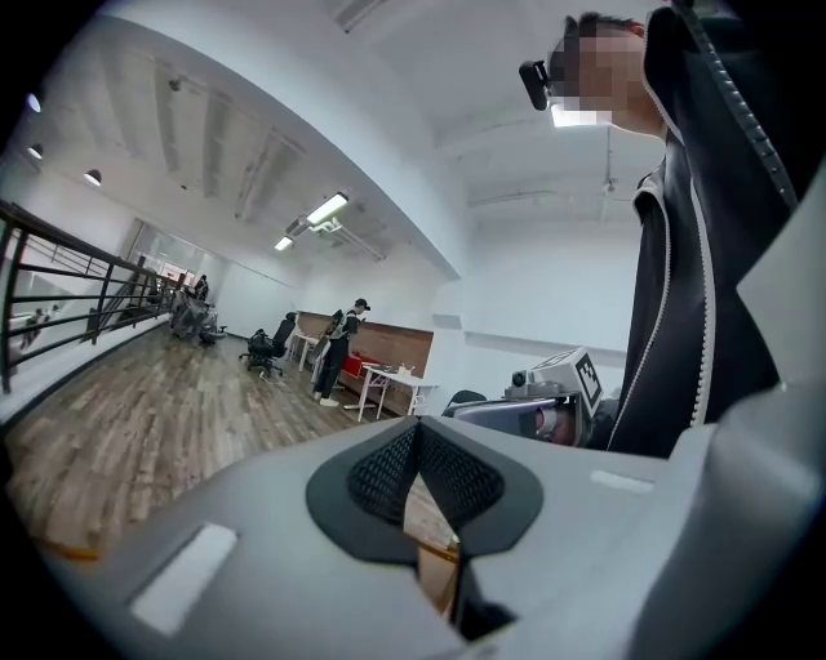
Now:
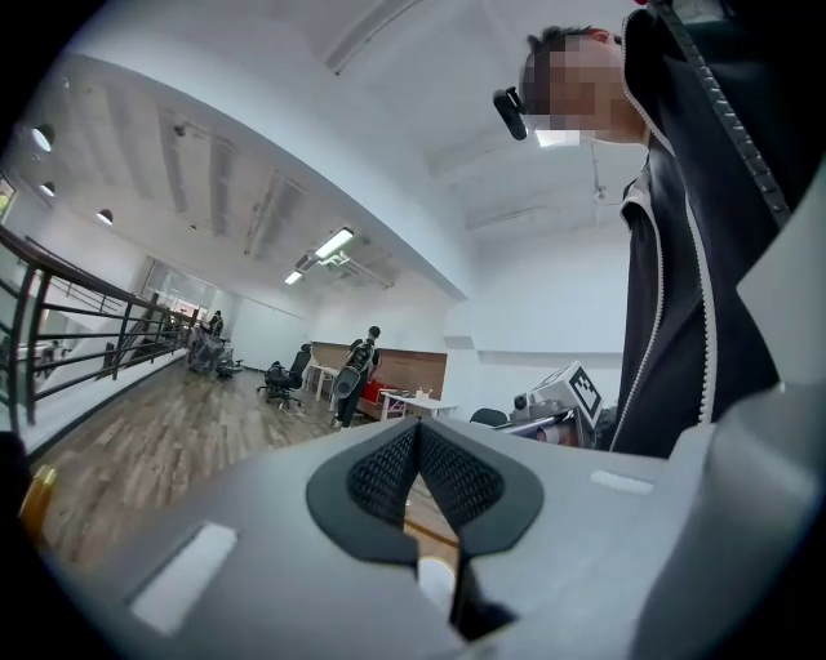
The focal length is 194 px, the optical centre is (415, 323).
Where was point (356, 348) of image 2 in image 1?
[339, 319]
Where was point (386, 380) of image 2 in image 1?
[370, 354]
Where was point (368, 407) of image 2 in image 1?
[349, 380]
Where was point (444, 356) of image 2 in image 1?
[430, 334]
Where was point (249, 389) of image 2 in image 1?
[231, 356]
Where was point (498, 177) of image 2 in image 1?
[506, 155]
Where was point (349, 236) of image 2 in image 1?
[343, 202]
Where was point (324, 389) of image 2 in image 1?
[307, 360]
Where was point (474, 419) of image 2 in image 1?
[454, 400]
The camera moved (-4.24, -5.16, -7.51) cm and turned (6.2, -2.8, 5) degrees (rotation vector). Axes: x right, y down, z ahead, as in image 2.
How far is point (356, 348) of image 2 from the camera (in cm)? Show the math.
Same point in image 1: (339, 319)
Lens distortion: small
With the camera's turn undone = (339, 319) rotated by (-6.2, 2.8, -5) degrees = (350, 346)
Shift in x = 350 - 356 = -6 px, too small to triangulate
Depth ≈ 277.6 cm
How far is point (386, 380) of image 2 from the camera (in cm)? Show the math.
Same point in image 1: (370, 354)
Lens distortion: small
With the camera's turn undone = (370, 354) rotated by (-6.2, 2.8, -5) degrees = (383, 379)
Shift in x = 383 - 386 = -3 px, too small to triangulate
Depth ≈ 339.7 cm
